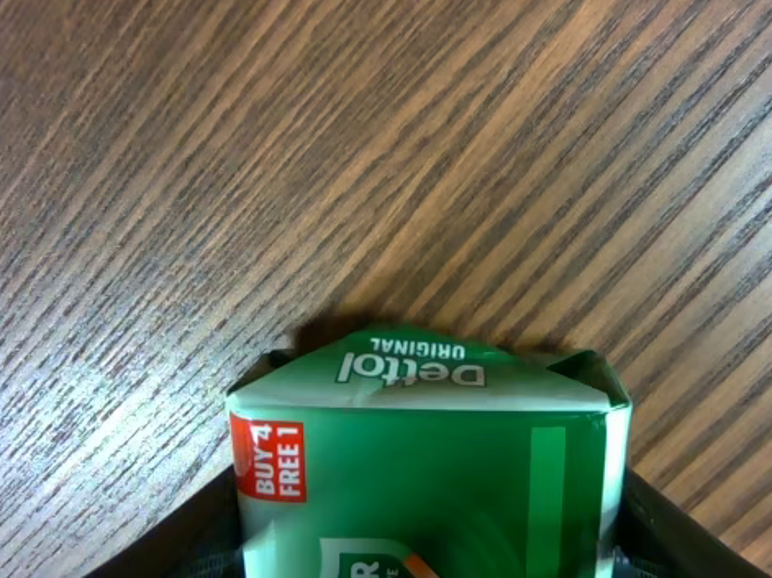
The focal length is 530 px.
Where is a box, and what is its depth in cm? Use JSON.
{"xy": [431, 446], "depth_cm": 6.8}
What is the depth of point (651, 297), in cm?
8.9
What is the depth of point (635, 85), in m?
0.082
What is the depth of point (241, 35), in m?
0.083
